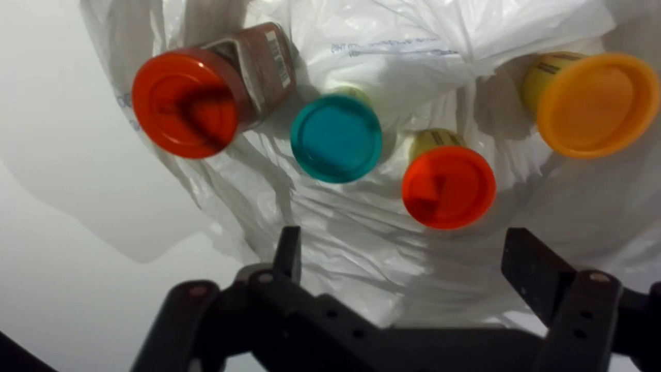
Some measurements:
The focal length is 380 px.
Length of the straight line joining the orange-lidded tub at x=596, y=105 and the red-lidded tub at x=449, y=187?
Answer: It comes to 7.7 cm.
So how far away from us is the red-lidded tub at x=449, y=187 in this picture?
Answer: Looks like 20.3 cm.
49 cm: is the surface at x=485, y=234 farther than that from the camera? (Y/N)
Answer: N
Checking: how far is the teal-lidded tub at x=336, y=139 from the red cap at x=186, y=103?
Answer: It comes to 8.2 cm.
which one closer to camera, the teal-lidded tub at x=336, y=139 or the red cap at x=186, y=103?
Answer: The closer one is the red cap.
Tell me which of the surface at x=266, y=36 and the surface at x=333, y=42 is more distant from the lens.
Answer: The surface at x=333, y=42, I'd say.
